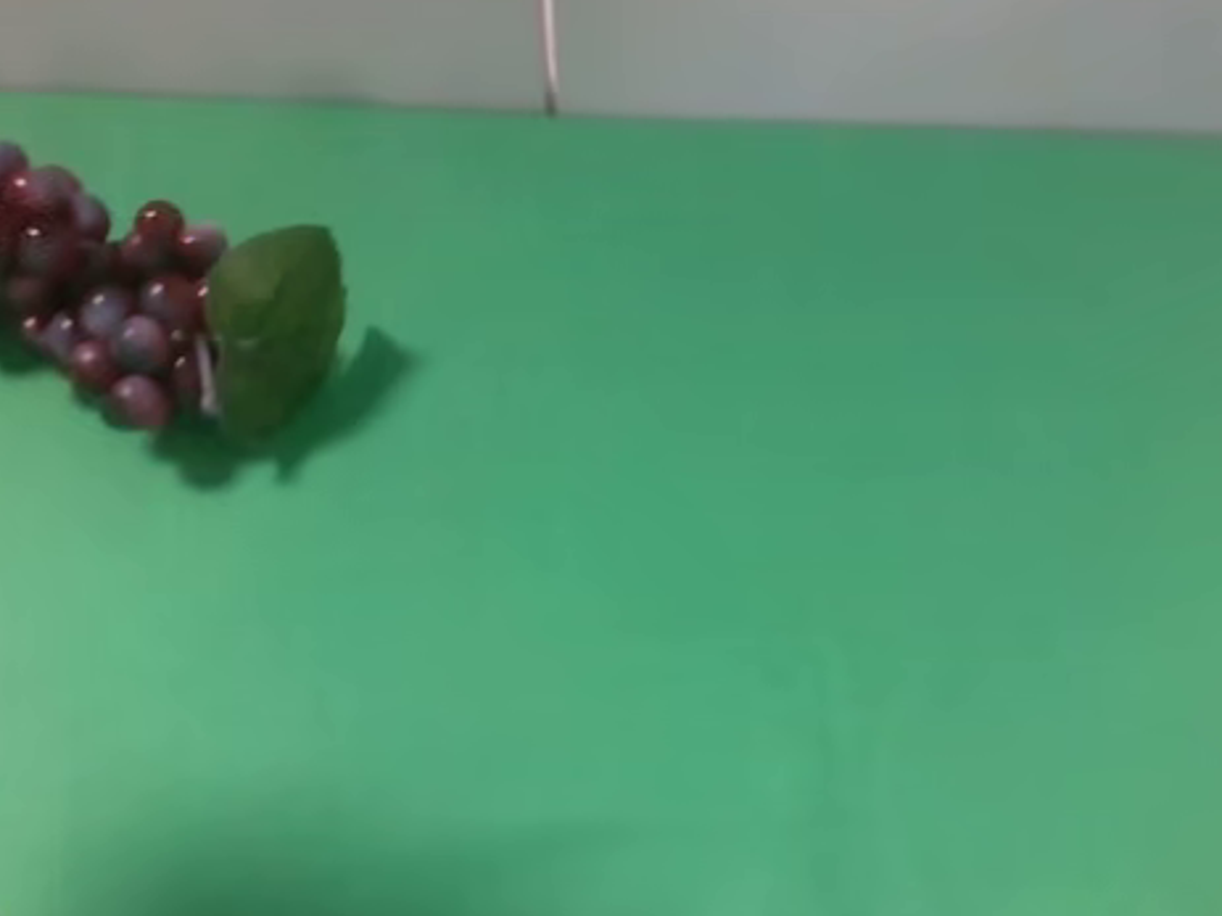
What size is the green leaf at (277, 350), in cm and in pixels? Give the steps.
Actual span ≈ 7.2 cm
Opposite edges: (269, 229), (283, 427)
Apparent span = √((283 − 269)² + (427 − 229)²) = 198 px
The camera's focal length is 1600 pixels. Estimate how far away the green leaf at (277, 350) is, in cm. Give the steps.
Depth = focal length × actual span ÷ apparent span = 1600 × 7.2 ÷ 198 = 58.2 cm
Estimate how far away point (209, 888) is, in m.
0.467
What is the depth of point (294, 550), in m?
0.543
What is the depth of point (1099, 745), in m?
0.483
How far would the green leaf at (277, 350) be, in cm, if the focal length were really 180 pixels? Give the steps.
Depth = focal length × actual span ÷ apparent span = 180 × 7.2 ÷ 198 = 6.5 cm
